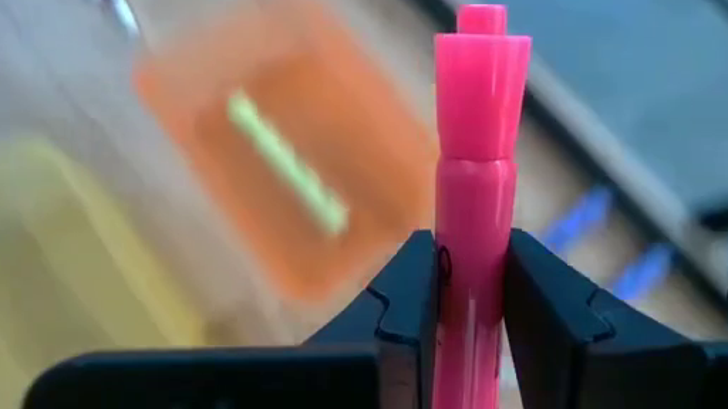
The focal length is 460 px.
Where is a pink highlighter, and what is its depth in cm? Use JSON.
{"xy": [481, 56], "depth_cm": 8.6}
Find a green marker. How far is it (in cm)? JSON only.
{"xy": [320, 199], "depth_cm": 32.1}
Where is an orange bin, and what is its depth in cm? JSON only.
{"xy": [279, 53], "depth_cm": 36.0}
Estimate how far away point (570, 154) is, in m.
0.363
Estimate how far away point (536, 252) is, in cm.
9.1
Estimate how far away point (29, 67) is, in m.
0.332
